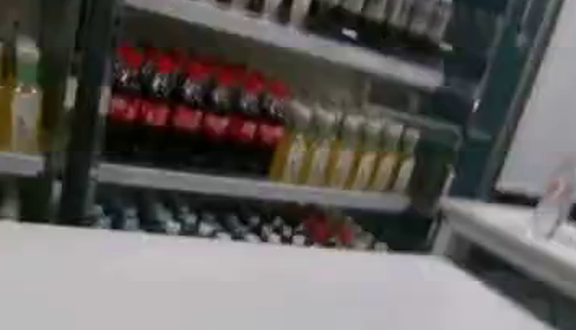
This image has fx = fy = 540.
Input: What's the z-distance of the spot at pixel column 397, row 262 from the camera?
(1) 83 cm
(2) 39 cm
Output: (1) 83 cm
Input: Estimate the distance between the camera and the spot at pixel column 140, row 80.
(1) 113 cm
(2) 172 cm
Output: (1) 113 cm
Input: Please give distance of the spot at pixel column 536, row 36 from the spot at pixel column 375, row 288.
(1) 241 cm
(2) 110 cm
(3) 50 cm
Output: (1) 241 cm
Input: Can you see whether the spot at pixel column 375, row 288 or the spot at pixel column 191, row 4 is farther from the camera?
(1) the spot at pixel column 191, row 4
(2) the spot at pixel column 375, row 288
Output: (1) the spot at pixel column 191, row 4
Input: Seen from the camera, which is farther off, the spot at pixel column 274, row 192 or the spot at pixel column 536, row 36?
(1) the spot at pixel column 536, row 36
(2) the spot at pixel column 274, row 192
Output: (1) the spot at pixel column 536, row 36
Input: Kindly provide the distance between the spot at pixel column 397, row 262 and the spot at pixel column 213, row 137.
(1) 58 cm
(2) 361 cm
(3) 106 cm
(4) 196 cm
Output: (1) 58 cm
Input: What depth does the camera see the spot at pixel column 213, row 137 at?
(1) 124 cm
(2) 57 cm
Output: (1) 124 cm
